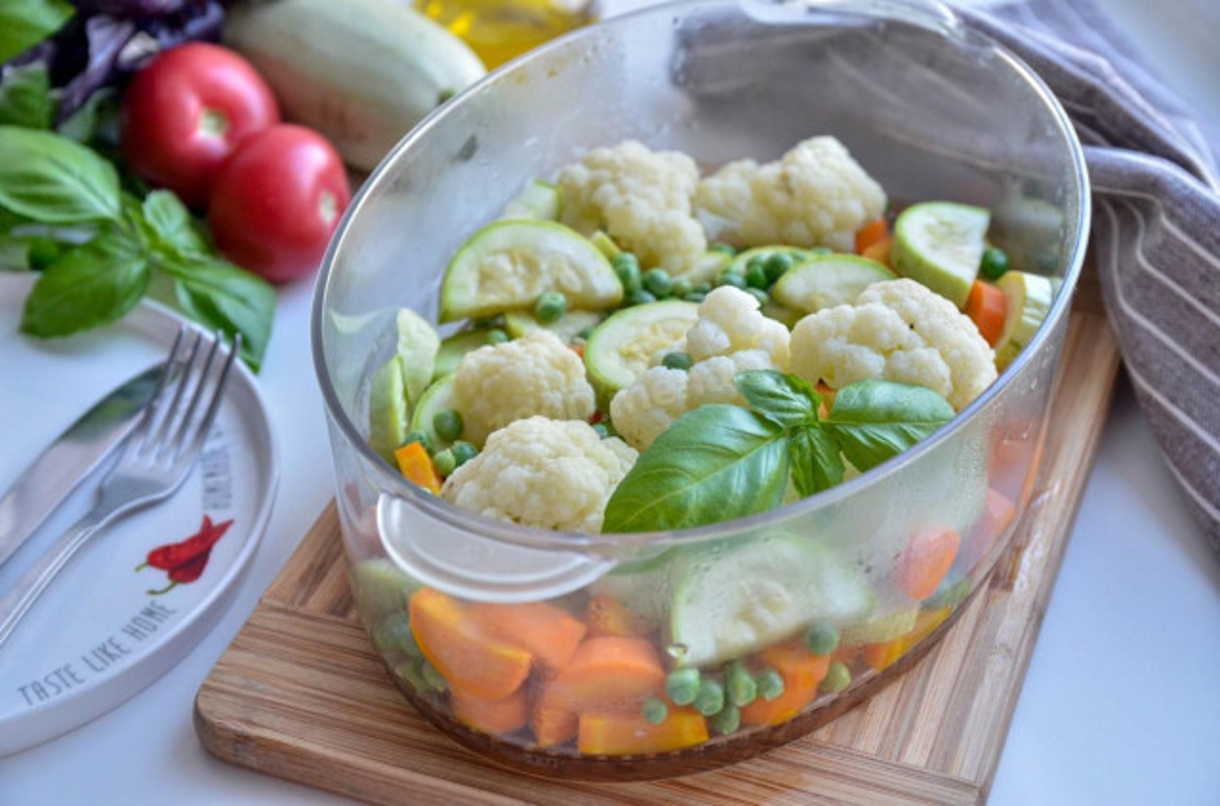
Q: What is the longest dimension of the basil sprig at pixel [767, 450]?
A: ~4 in.
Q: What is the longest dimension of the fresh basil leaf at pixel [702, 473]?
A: ~2 in.
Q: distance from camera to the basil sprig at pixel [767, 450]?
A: ~23 in.
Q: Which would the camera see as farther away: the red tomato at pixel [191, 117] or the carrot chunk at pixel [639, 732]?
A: The red tomato.
